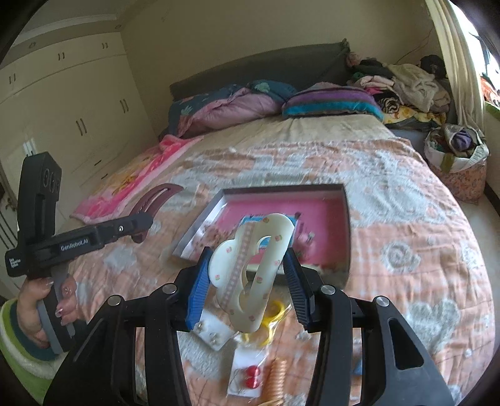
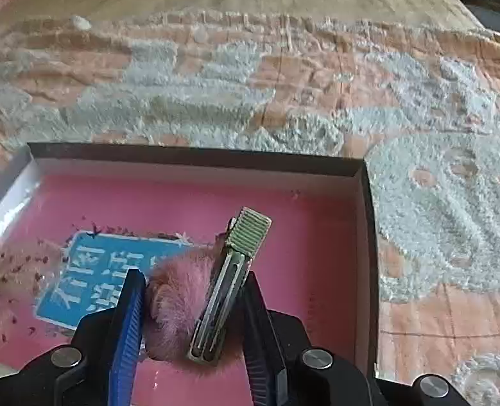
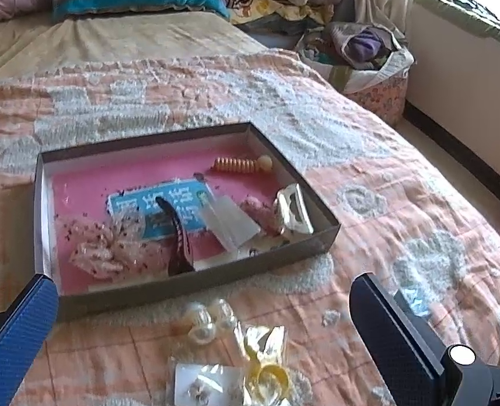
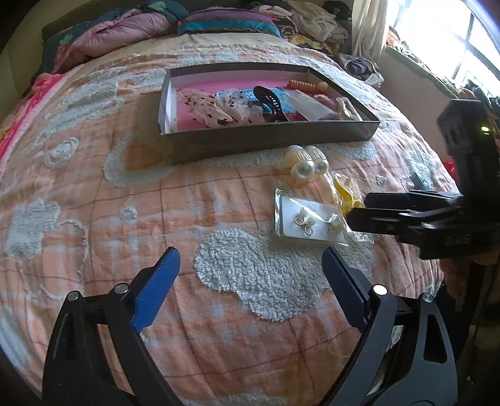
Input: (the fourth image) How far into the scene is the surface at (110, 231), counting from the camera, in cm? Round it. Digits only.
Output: 14
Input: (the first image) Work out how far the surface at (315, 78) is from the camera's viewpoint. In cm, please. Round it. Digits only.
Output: 149
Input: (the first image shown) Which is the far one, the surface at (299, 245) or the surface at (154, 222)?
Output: surface at (154, 222)
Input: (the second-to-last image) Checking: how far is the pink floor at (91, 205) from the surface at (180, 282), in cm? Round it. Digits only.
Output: 16
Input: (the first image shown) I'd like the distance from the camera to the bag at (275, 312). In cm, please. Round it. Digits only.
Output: 22
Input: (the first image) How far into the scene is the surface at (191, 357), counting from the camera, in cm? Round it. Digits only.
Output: 20
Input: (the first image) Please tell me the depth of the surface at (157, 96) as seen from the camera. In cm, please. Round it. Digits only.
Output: 224
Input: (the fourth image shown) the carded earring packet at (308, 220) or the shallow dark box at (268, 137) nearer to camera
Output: carded earring packet
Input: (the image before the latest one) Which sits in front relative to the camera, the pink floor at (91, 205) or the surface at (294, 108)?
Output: pink floor at (91, 205)
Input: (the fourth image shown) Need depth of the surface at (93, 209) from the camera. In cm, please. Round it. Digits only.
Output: 14
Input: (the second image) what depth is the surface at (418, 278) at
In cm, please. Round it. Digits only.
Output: 26
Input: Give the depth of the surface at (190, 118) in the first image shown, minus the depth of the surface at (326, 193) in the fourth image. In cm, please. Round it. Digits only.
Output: 107
